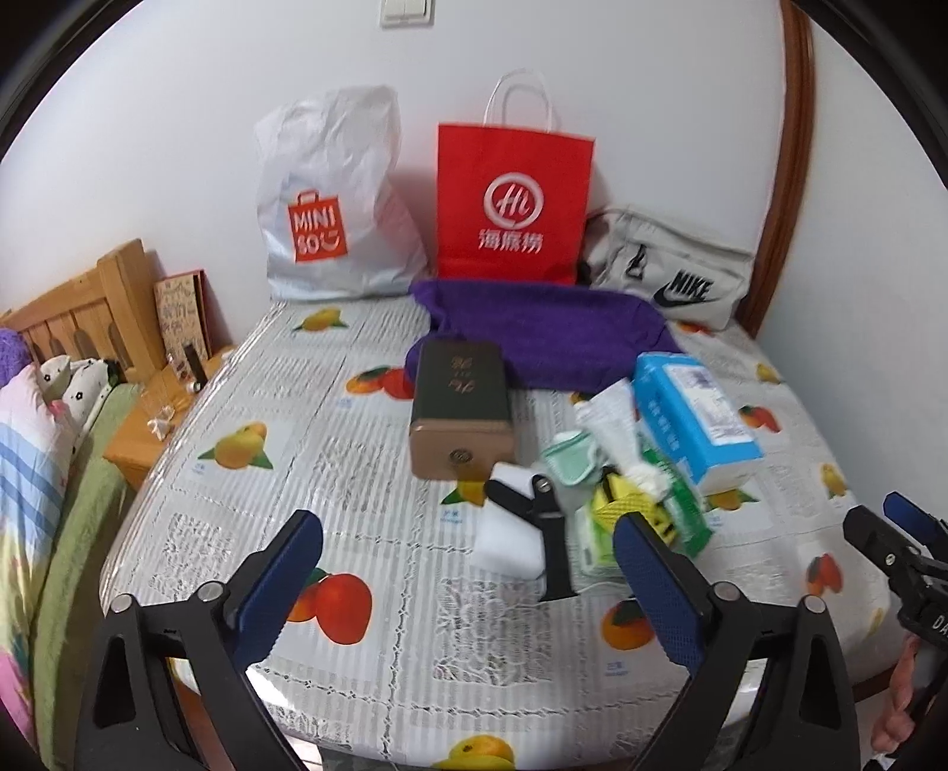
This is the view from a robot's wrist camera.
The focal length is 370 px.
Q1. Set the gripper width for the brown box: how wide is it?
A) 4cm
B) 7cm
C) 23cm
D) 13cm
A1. B

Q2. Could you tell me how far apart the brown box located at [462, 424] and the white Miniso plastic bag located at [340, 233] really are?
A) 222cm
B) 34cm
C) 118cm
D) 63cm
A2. B

